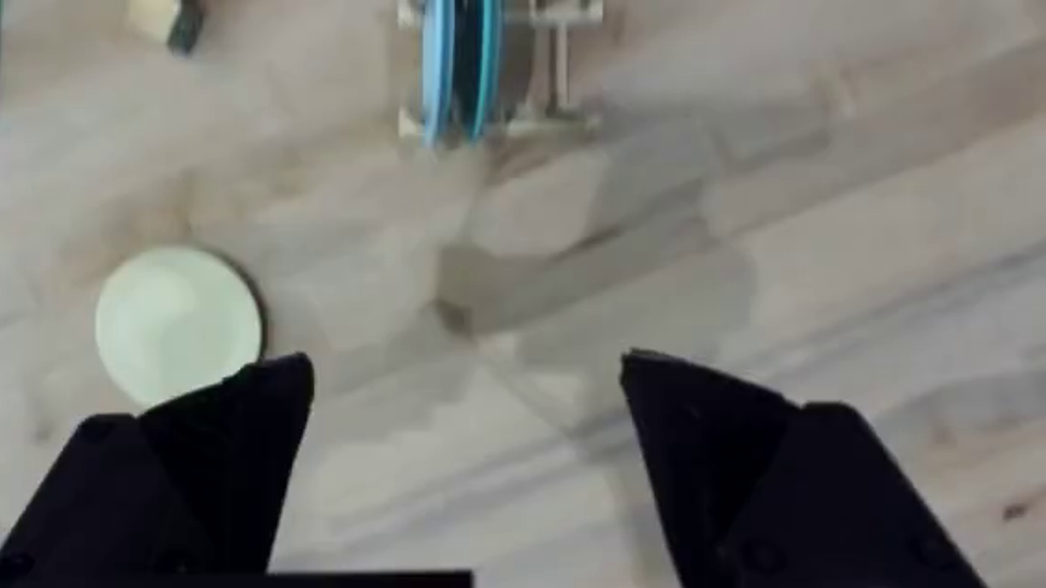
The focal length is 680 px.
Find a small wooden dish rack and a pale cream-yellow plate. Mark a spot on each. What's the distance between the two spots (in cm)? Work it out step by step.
Small wooden dish rack: pixel (557, 67), depth ≈ 42.5 cm
Pale cream-yellow plate: pixel (180, 324), depth ≈ 46.2 cm
Difference in the image plane ≈ 30.0 cm
Depth difference = 46.2 − 42.5 = 3.7 cm
Distance = √(difference in the image plane² + depth difference²) = √(30.0² + 3.7²) = 30.2 cm
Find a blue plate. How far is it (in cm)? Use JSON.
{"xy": [440, 67], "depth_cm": 33.1}
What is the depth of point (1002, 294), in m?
0.425
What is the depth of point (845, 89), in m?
0.420
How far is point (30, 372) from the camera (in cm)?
47.5
